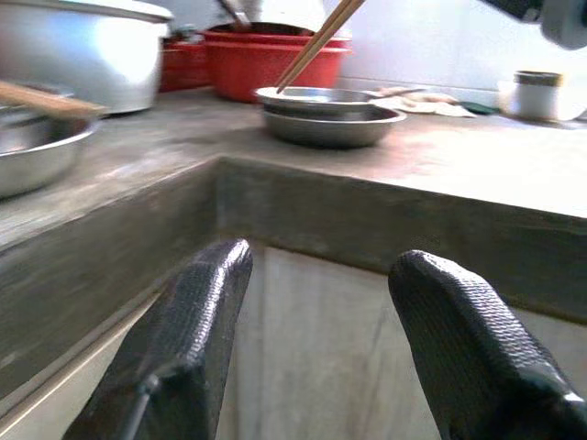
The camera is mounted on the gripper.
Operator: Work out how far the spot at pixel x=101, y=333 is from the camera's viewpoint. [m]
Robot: Approximately 0.246 m
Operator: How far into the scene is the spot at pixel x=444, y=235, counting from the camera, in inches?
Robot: Approximately 11.3 in
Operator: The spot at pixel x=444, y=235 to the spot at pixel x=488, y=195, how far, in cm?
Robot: Approximately 4.3 cm
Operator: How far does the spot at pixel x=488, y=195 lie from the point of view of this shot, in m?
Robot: Approximately 0.279 m
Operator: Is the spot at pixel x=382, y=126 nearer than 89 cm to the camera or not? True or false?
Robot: True
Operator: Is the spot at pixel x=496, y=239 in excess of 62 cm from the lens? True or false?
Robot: False
